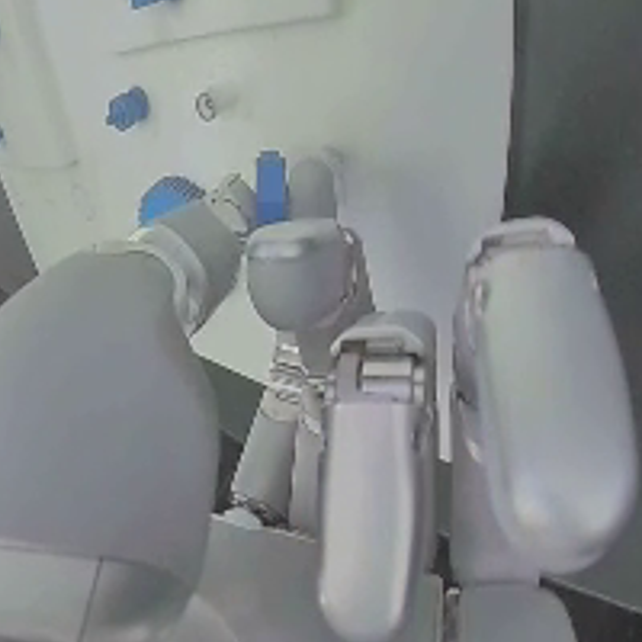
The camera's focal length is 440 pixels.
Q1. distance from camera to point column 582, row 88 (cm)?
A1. About 11cm

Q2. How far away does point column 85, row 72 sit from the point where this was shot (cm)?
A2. About 19cm

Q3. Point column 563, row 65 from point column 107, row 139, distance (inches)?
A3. About 8in

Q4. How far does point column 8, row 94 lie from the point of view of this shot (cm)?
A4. About 21cm

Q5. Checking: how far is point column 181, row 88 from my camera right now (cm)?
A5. About 17cm

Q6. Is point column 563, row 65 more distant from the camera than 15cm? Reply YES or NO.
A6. NO

